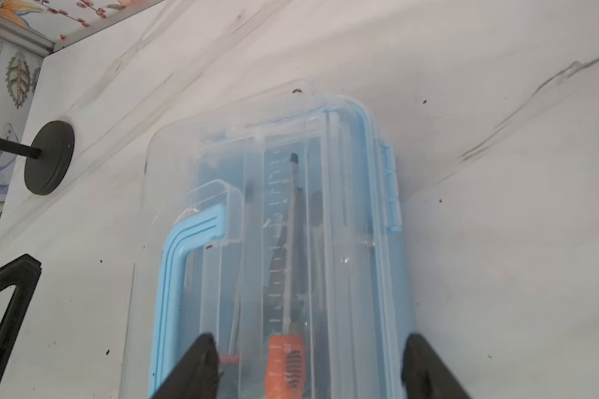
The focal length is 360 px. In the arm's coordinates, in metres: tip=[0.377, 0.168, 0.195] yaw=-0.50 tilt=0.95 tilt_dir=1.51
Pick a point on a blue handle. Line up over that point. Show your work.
Blue handle: pixel (203, 228)
Spot straight below the gripper: (443, 321)
Offset right in the picture ≈ -0.100 m
Offset up in the picture ≈ 0.049 m
Picture right, in the arm's axes = (cos(yaw), sin(yaw)) = (cos(-0.50), sin(-0.50)) = (0.878, -0.479)
Picture up, in the arm's axes = (-sin(yaw), cos(yaw)) = (0.479, 0.878)
Move = offset right * picture right + offset up * picture up = -0.100 * (0.878, -0.479) + 0.049 * (0.479, 0.878) = (-0.064, 0.091) m
New position = tip + move = (0.377, 0.168) + (-0.064, 0.091) = (0.313, 0.259) m
Distance to move = sqrt((-0.064)^2 + 0.091^2) = 0.111 m
Lined up before the move (within 0.02 m)? 0.111 >= 0.02, so no
